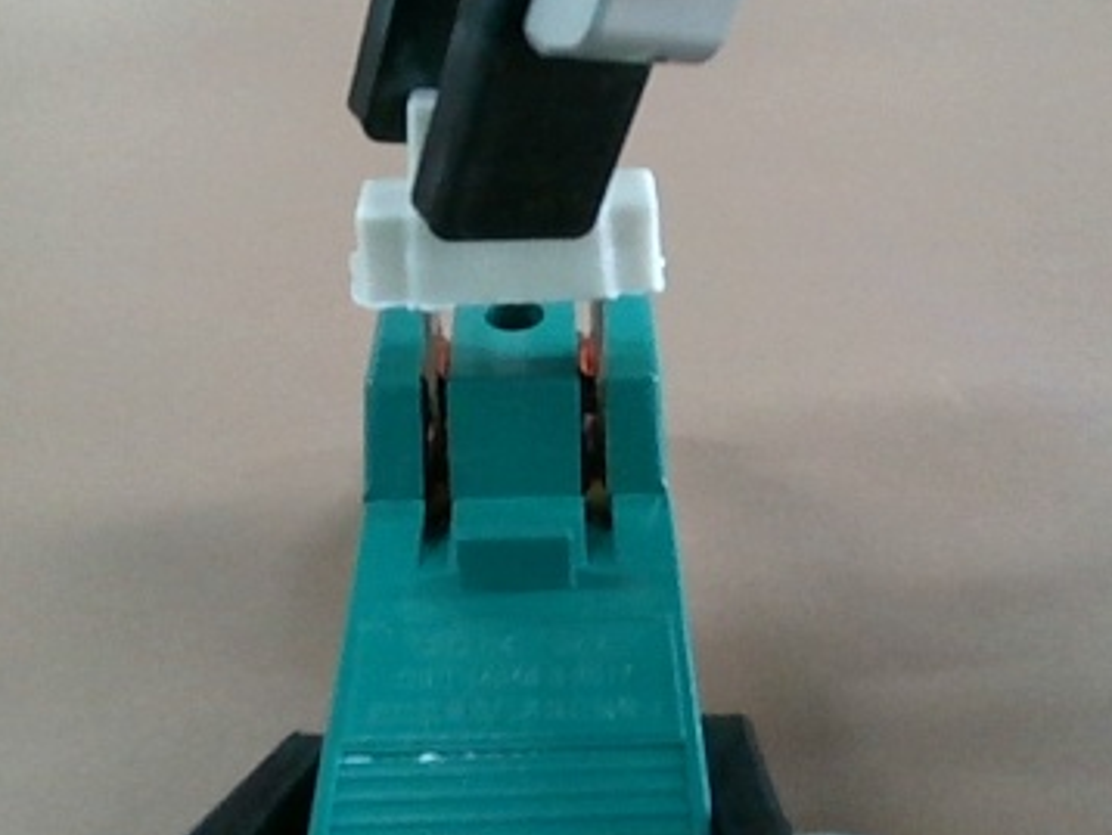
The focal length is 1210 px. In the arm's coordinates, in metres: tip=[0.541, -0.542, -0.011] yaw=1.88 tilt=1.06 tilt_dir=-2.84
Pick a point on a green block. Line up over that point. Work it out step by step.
Green block: at (510, 814)
Spot straight below the gripper: (515, 784)
Gap right in the picture: about 0.002 m
Gap up in the picture: about -0.029 m
Picture right, in the arm's axes = (cos(yaw), sin(yaw)) = (cos(1.88), sin(1.88)) = (-0.304, 0.953)
Picture up, in the arm's axes = (-sin(yaw), cos(yaw)) = (-0.953, -0.304)
Move = gap right * picture right + gap up * picture up = 0.002 * (-0.304, 0.953) + (-0.029) * (-0.953, -0.304) = (0.027, 0.011) m
Goal = tip + move = (0.541, -0.542) + (0.027, 0.011) = (0.568, -0.531) m
Length of the move = sqrt(0.027^2 + 0.011^2) = 0.029 m
Lined up before the move (within 0.02 m)? 0.029 >= 0.02, so no
